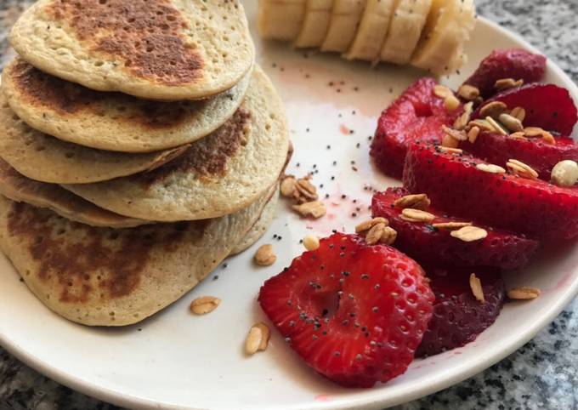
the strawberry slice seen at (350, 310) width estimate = 4.2cm
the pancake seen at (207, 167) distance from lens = 27.8cm
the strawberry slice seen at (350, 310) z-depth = 25.6cm
